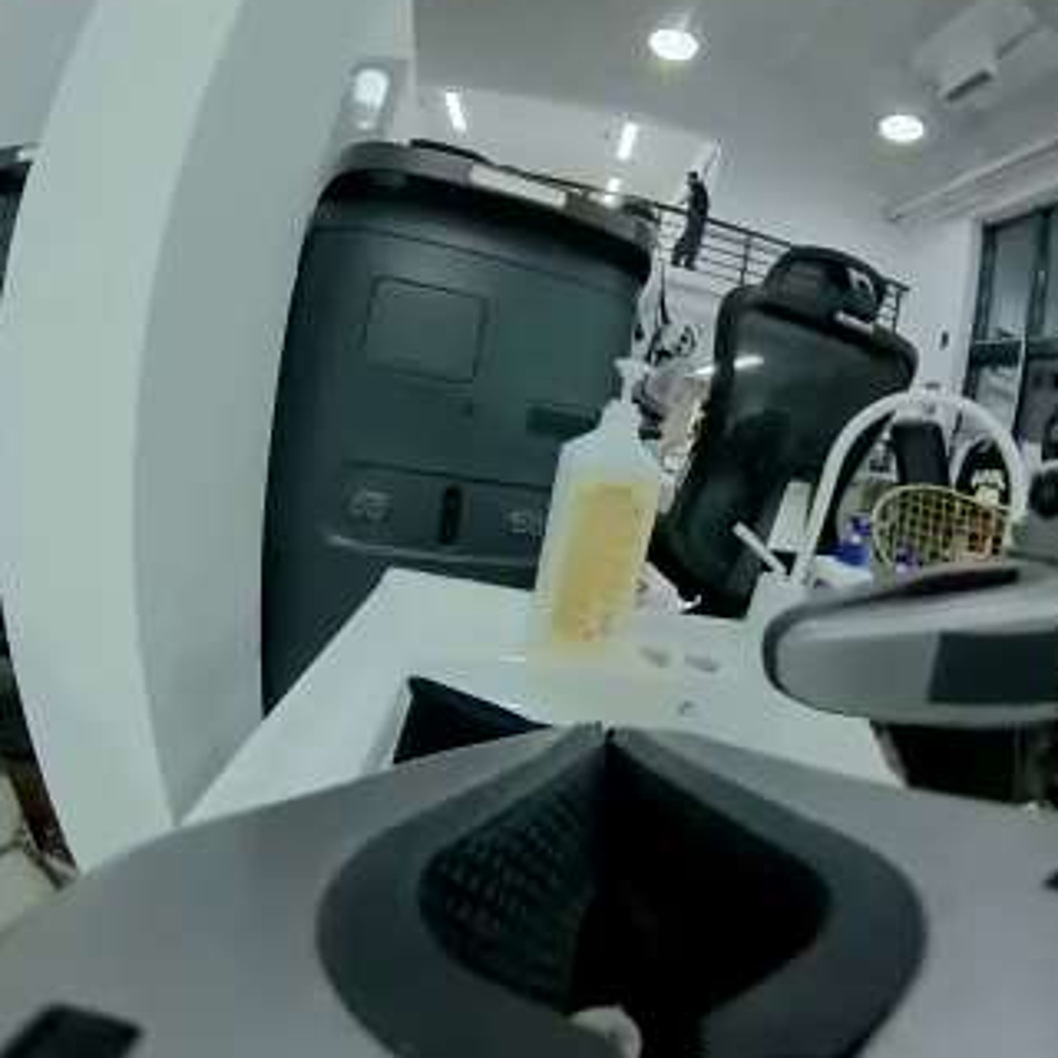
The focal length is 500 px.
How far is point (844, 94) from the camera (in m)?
4.852
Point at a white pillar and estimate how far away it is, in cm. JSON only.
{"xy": [176, 295], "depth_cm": 34.0}
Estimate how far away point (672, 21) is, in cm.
447.5
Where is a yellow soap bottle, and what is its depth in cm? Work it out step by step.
Location: (600, 550)
Edges: (574, 656), (633, 361)
Size in pixels = sqrt((633 - 574)^2 + (656 - 361)^2) = 301 px
Real size ≈ 30.0 cm
Distance from the camera = focal length * real size / size in pixels = 500 * 30.0 / 301 = 49.8 cm
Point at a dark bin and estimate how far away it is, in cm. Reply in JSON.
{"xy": [438, 401], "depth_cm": 66.7}
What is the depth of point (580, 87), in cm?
497.7
